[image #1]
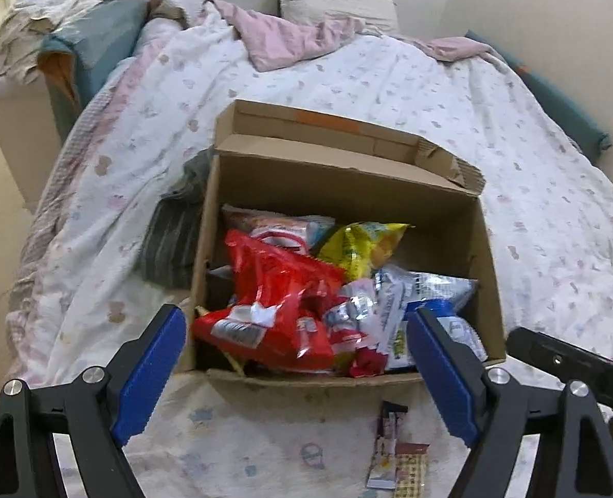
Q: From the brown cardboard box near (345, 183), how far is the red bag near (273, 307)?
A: 151 mm
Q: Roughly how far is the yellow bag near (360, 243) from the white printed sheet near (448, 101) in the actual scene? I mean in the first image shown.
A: 706 mm
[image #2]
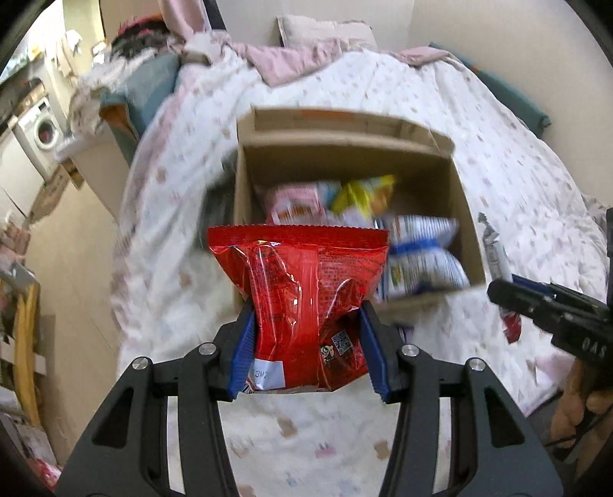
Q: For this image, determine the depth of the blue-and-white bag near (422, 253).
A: 245 mm
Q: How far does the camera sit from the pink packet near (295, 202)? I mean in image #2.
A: 259 mm
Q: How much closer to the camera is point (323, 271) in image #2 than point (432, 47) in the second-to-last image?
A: 890 mm
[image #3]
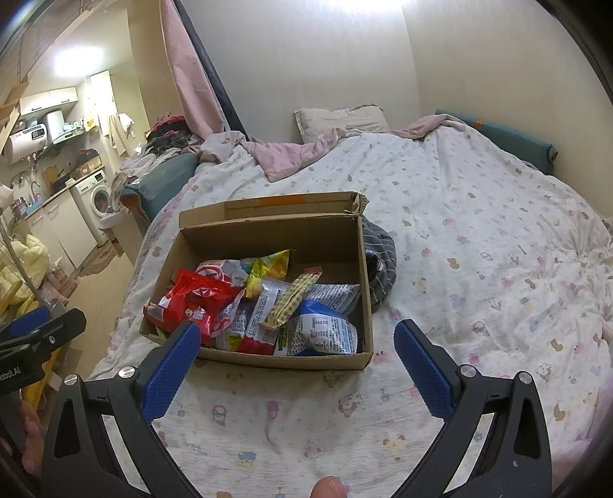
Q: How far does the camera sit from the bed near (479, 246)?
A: 355 mm
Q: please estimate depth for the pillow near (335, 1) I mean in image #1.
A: 1149 mm
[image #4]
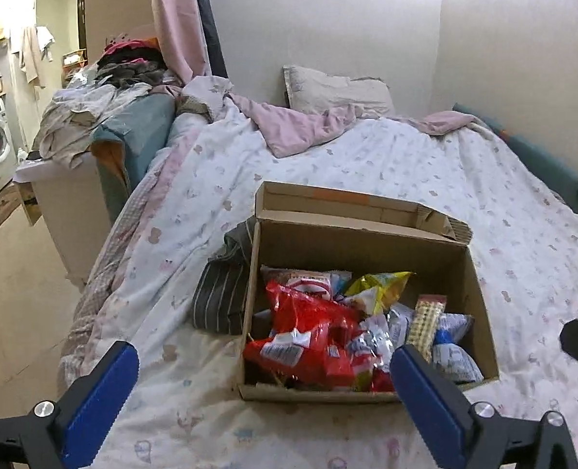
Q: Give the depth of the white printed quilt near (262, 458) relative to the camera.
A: 230 mm
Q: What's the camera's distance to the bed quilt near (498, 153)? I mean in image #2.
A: 505 mm
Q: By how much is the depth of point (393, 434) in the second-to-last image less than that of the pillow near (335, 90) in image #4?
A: 1295 mm
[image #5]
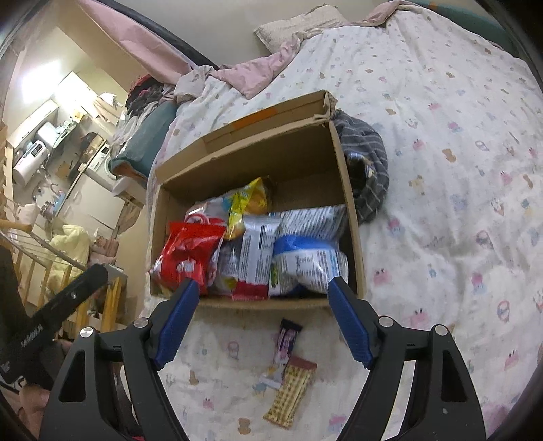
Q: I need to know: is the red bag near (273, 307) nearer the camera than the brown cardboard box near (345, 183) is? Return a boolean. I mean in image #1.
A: True
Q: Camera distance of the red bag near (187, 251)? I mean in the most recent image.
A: 246 mm
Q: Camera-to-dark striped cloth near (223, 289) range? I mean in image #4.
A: 374 mm
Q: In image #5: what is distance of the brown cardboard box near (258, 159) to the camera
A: 266 mm
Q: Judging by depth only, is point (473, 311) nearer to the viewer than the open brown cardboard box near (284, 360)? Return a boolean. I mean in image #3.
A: False
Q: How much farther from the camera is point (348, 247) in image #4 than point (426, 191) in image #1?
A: 54 mm
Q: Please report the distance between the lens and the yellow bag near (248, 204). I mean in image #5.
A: 263 mm
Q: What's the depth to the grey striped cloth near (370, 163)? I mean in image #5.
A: 239 mm
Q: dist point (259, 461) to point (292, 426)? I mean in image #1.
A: 46 mm
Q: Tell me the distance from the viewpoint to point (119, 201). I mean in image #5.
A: 2326 mm
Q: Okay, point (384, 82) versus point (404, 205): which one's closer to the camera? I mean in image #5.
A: Point (404, 205)
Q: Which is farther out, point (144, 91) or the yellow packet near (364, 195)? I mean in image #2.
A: Point (144, 91)
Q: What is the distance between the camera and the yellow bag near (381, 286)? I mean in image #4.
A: 334 mm
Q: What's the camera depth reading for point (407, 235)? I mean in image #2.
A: 262 mm
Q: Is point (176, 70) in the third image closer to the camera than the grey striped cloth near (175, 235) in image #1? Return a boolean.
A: False
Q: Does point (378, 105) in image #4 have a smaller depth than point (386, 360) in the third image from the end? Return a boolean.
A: False
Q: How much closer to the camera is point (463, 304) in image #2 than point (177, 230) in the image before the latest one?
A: 175 mm
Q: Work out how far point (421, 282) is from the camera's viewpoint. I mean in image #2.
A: 251 mm
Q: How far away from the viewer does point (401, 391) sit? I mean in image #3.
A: 219 mm
